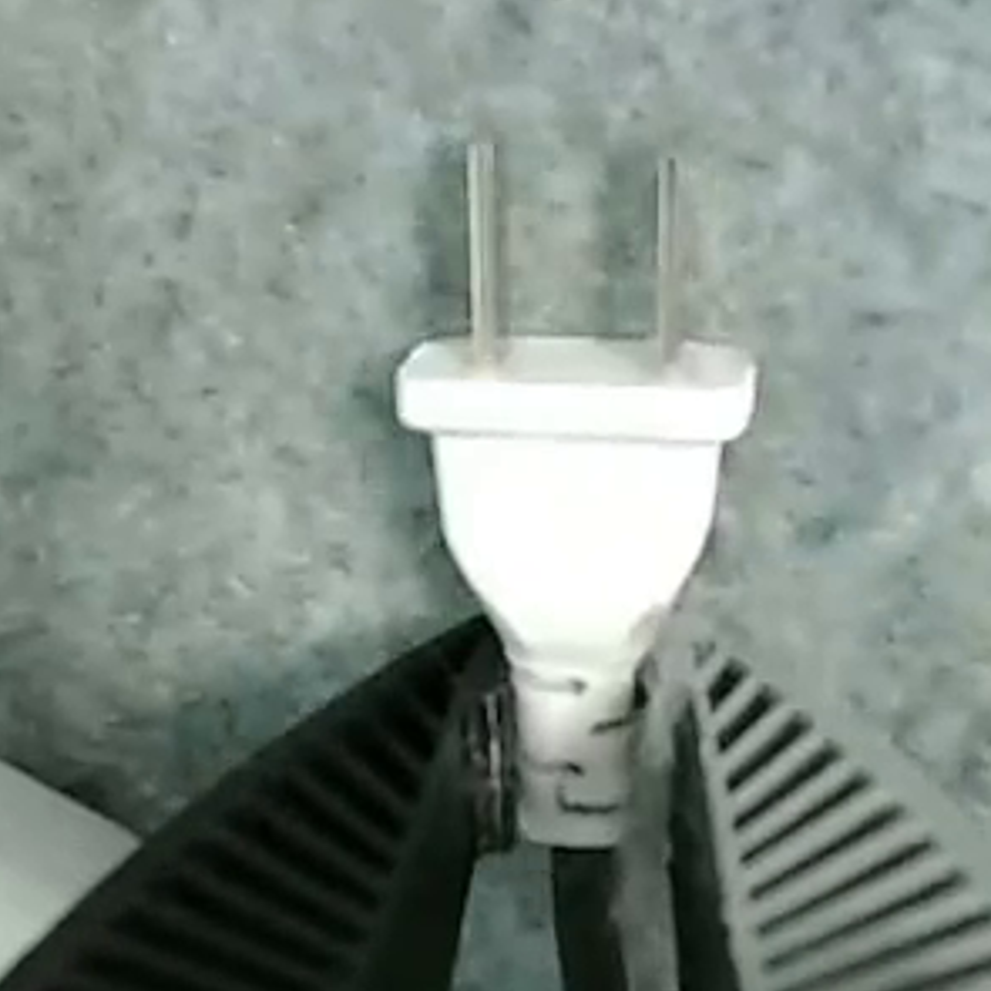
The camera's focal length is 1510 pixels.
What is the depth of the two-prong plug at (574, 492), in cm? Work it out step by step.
Real size: about 2.2 cm
Edge pixels: (432, 447), (707, 535)
Size in the image = sqrt((707 - 432)^2 + (535 - 447)^2) = 289 px
Depth = focal length * real size / size in the image = 1510 * 2.2 / 289 = 11.5 cm
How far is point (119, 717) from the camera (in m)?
0.144
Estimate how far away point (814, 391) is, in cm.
12.5
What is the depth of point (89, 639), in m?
0.142
